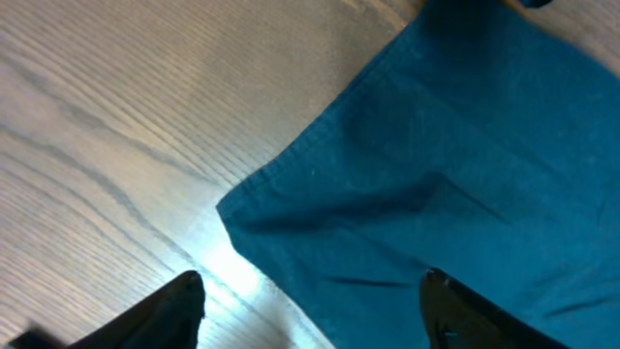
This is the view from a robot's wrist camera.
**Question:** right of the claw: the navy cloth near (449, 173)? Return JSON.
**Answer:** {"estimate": true}

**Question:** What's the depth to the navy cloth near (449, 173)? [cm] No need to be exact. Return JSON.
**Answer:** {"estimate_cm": 25}

